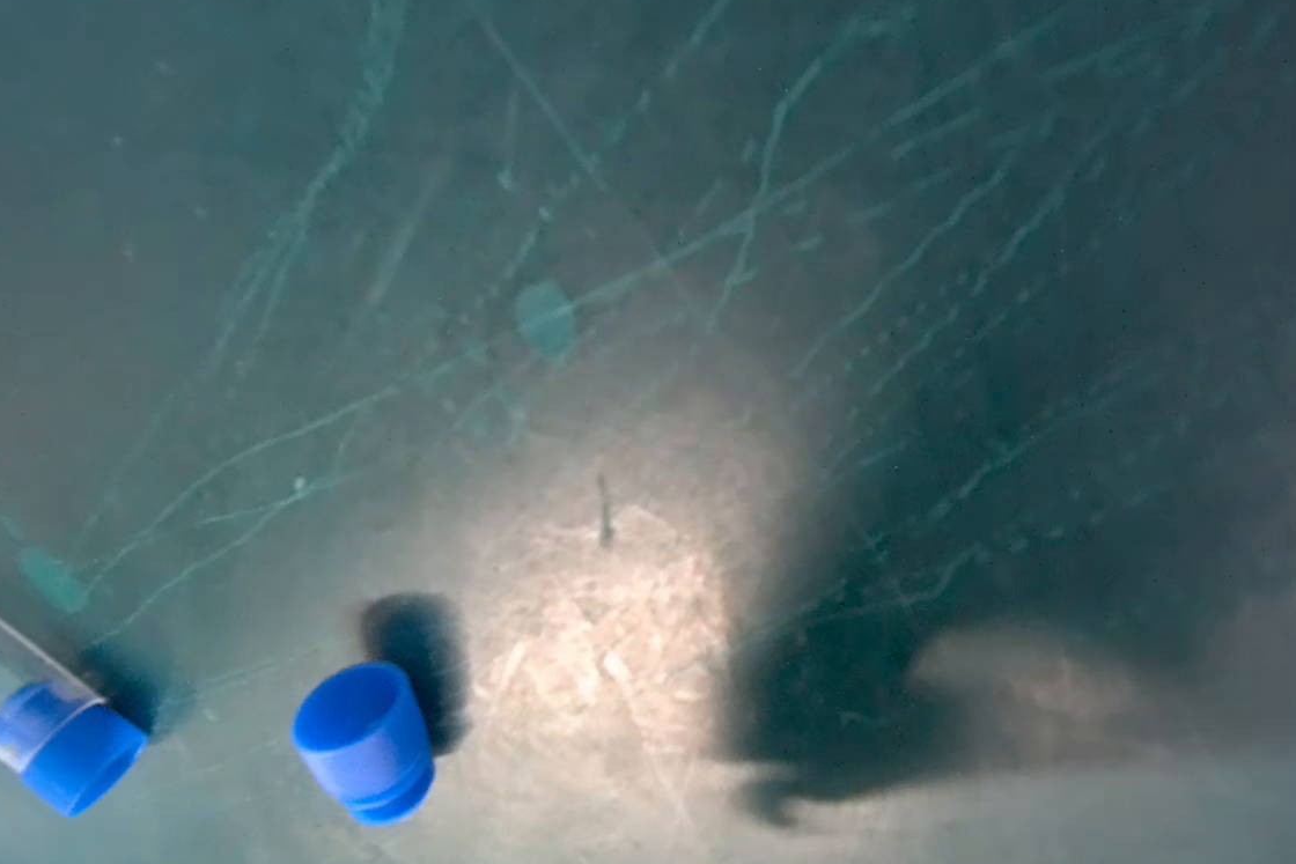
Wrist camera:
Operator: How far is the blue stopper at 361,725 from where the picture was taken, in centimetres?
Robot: The depth is 10.5 cm.
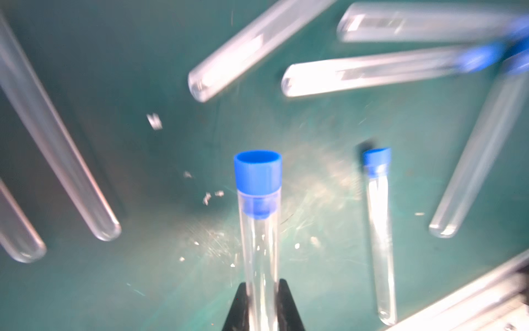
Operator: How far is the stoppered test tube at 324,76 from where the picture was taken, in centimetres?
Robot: The depth is 13.4 cm.
